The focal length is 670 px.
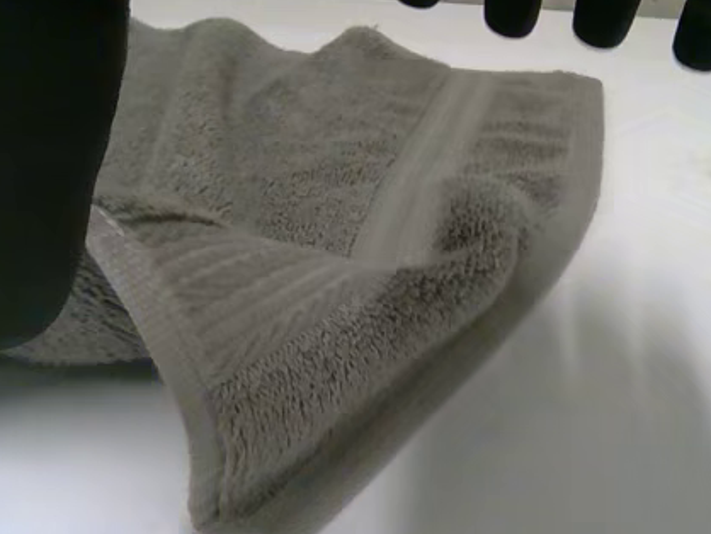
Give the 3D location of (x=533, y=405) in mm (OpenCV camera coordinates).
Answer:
(60, 46, 221)

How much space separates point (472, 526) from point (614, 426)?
61 mm

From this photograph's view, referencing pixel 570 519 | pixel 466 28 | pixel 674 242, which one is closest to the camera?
pixel 570 519

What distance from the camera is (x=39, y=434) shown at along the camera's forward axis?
218 millimetres

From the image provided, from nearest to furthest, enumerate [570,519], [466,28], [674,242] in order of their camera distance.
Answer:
[570,519] → [674,242] → [466,28]

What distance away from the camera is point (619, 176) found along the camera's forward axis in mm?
327

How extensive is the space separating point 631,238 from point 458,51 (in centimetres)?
27.3

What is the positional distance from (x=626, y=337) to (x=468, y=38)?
37.2 centimetres

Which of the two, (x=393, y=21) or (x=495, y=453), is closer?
(x=495, y=453)

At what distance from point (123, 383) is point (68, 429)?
0.88 inches

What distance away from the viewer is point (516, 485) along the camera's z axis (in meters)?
0.200

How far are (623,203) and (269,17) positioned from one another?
43.6 centimetres

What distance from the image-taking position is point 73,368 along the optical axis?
237 millimetres

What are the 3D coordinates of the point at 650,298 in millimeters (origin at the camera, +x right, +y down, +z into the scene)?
(117, 12, 259)

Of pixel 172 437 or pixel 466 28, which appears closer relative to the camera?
pixel 172 437

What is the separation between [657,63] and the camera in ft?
1.528

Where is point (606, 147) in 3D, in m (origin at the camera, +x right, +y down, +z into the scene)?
(0.133, -0.064, 0.350)

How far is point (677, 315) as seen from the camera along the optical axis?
252 millimetres

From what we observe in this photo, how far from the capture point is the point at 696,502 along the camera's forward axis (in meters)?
0.194

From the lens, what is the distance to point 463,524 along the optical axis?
0.191m

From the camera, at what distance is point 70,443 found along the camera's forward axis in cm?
21.6

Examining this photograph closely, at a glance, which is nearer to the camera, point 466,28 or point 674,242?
point 674,242

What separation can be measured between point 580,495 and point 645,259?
0.121 meters
